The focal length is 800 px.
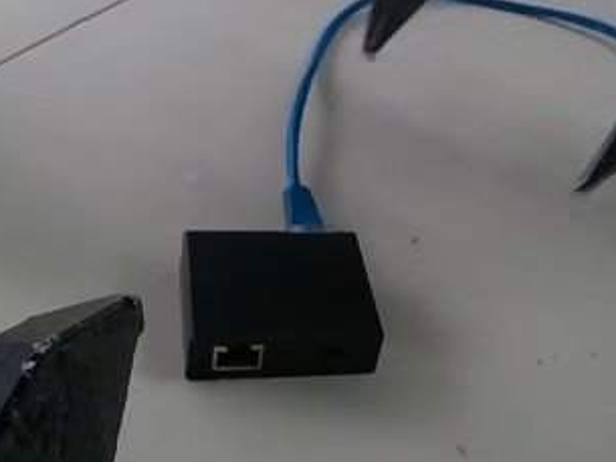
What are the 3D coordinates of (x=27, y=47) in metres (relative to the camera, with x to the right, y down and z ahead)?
(-0.114, -0.075, 0.334)

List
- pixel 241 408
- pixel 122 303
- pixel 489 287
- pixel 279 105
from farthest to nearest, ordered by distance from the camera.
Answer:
pixel 279 105 > pixel 489 287 > pixel 241 408 > pixel 122 303

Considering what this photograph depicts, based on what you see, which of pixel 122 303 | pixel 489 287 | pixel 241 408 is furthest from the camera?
pixel 489 287

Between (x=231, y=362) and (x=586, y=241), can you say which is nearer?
(x=231, y=362)

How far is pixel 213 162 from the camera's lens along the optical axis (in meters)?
0.292

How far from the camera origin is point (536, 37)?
0.398m

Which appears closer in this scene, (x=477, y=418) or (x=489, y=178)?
(x=477, y=418)

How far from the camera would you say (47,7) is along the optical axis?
0.359 metres

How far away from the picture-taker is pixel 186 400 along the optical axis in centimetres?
21.5

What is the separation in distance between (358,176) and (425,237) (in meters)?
0.037

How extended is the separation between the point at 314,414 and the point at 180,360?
1.59 inches

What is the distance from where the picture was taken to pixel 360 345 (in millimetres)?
222

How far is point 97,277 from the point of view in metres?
0.245

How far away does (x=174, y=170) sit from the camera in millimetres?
287

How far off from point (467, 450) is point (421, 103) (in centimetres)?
16.8

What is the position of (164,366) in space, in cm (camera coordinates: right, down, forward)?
(-3.9, 3.8, 22.3)

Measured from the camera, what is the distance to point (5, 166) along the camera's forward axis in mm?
278

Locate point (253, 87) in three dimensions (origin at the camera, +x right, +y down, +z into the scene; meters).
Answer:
(-0.022, -0.059, 0.331)

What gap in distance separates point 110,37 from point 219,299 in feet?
0.567

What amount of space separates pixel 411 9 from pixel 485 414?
141mm

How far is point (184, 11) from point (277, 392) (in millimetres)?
215

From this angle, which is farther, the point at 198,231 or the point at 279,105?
the point at 279,105

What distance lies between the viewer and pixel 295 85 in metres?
0.336
